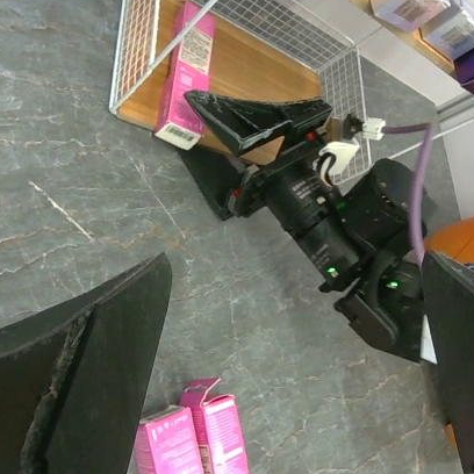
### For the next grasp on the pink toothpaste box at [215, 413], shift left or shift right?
Left.

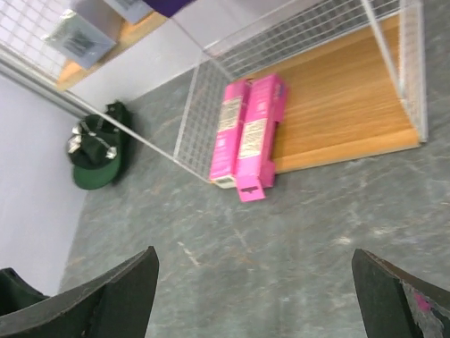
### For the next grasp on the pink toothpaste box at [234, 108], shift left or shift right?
Left.

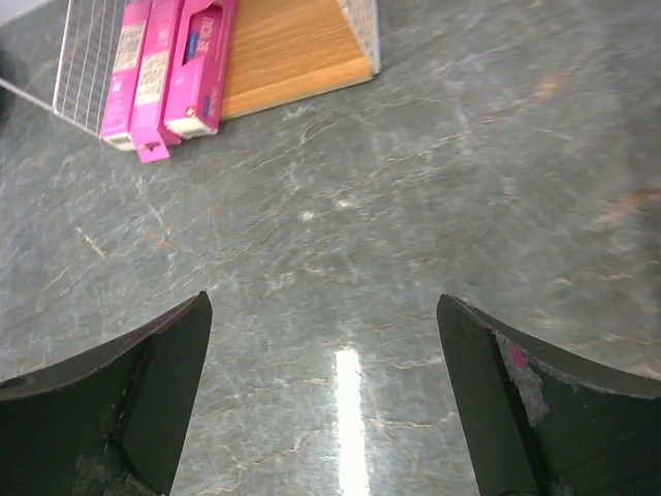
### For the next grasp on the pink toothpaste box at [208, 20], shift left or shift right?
Left.

